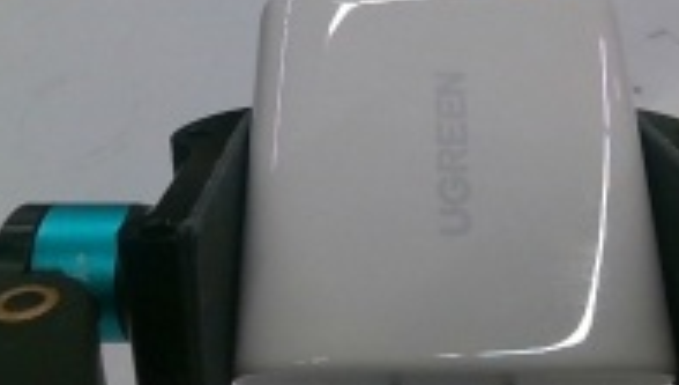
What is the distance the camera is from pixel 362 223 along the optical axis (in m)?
0.09

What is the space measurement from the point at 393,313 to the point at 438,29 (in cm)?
4.3

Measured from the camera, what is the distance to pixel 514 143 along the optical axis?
9.6 centimetres

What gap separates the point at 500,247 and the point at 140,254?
4.3cm

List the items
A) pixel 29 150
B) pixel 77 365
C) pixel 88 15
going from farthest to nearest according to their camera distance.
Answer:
pixel 88 15, pixel 29 150, pixel 77 365

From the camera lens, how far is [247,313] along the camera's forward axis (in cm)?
9.2

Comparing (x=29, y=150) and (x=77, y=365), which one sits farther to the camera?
(x=29, y=150)

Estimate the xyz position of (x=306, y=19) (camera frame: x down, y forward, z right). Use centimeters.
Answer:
(-2.6, 11.1, -0.5)

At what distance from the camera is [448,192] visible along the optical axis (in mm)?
95

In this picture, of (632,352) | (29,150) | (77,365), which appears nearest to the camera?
(77,365)

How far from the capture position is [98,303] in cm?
8.2

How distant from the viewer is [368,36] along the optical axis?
0.11 meters

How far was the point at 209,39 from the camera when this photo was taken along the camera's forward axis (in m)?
0.33

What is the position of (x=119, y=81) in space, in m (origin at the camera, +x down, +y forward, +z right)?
(-0.047, 0.318, -0.092)

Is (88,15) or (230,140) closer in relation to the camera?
(230,140)

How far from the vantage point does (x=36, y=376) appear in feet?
0.20

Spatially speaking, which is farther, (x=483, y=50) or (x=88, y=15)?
(x=88, y=15)

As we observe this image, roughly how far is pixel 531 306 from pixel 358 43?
4.4cm

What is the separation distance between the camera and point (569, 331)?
0.09 meters

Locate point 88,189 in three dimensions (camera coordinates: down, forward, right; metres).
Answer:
(-0.002, 0.281, -0.092)

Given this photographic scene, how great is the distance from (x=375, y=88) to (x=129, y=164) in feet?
0.66

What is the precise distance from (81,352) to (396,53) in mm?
60

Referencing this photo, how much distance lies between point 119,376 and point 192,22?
168 mm
